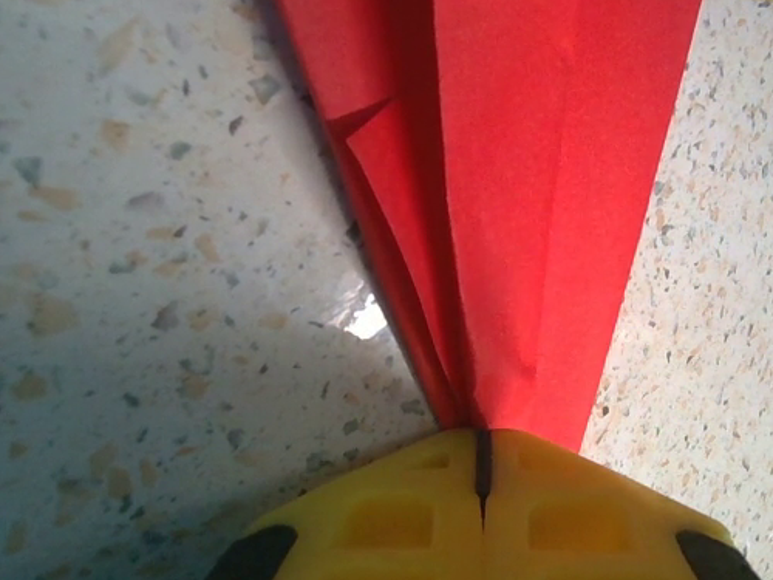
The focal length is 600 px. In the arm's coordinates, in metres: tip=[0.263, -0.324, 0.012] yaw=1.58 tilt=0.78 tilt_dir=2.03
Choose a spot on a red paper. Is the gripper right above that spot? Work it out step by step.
Red paper: pixel (523, 181)
Going straight down, the gripper lands at: (471, 455)
Offset right in the image ≈ 0.000 m
Offset up in the image ≈ 0.043 m
Image right, in the arm's axes = (cos(yaw), sin(yaw)) = (cos(1.58), sin(1.58)) = (-0.009, 1.000)
Image up, in the arm's axes = (-sin(yaw), cos(yaw)) = (-1.000, -0.009)
Move = offset right * image right + offset up * image up = 0.000 * (-0.009, 1.000) + 0.043 * (-1.000, -0.009) = (-0.043, 0.000) m
Goal = tip + move = (0.263, -0.324) + (-0.043, 0.000) = (0.220, -0.324) m
Length of the move = sqrt((-0.043)^2 + 0.000^2) = 0.043 m
Lined up (within 0.02 m)? 0.043 >= 0.02, so no
